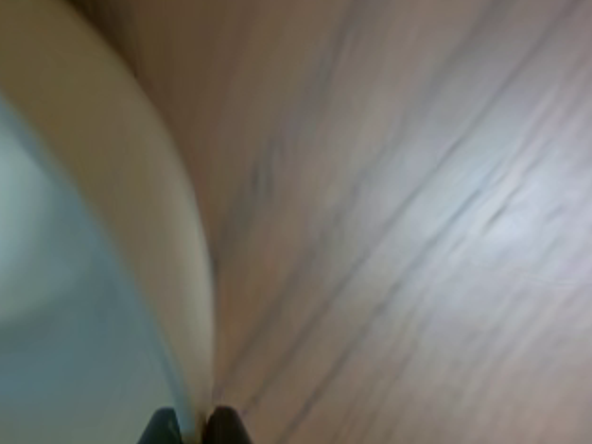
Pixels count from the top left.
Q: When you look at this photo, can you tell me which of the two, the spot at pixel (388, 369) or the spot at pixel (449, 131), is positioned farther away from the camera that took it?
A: spot at pixel (388, 369)
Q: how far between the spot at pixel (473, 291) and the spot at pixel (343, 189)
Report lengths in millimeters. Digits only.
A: 48
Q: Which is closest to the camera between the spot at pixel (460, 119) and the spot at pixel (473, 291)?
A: spot at pixel (460, 119)
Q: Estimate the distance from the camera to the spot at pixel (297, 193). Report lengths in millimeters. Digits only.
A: 158
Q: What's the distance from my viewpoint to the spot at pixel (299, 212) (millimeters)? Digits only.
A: 160
